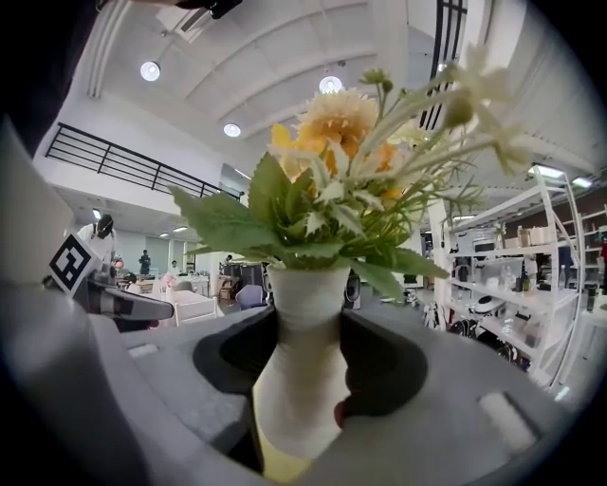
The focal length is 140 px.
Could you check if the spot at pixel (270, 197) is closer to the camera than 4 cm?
no
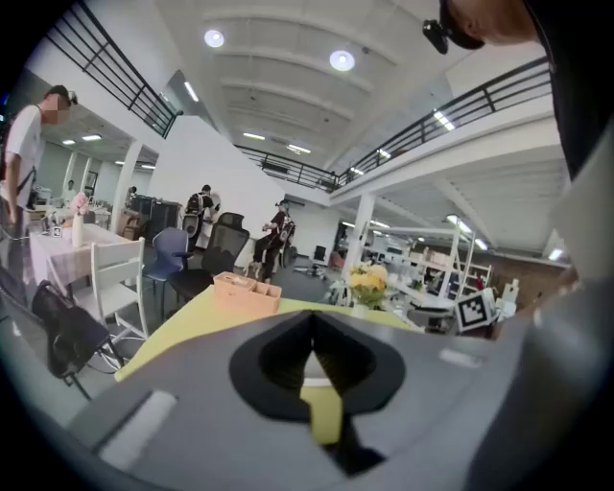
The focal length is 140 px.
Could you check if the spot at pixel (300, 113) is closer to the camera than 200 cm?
no
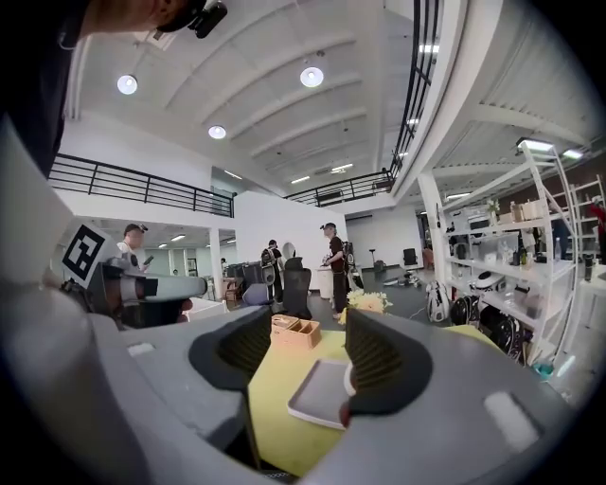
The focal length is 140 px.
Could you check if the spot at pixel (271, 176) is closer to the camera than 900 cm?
yes
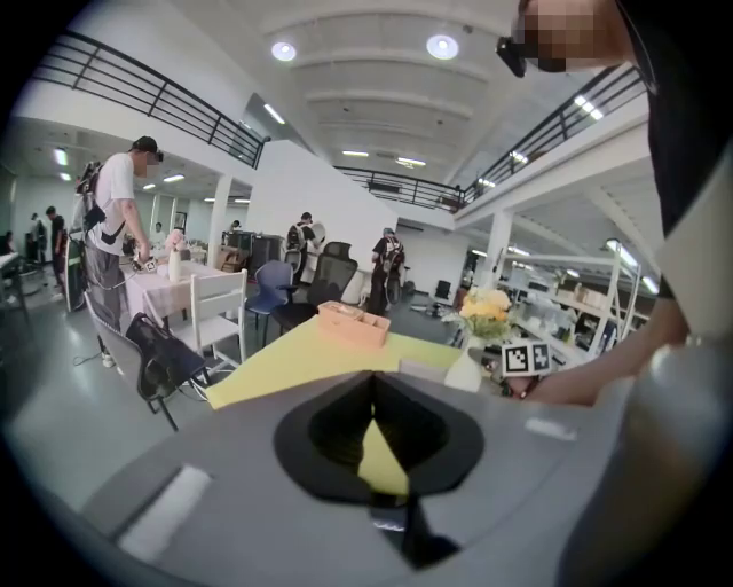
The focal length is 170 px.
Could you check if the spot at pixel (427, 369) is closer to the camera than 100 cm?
yes
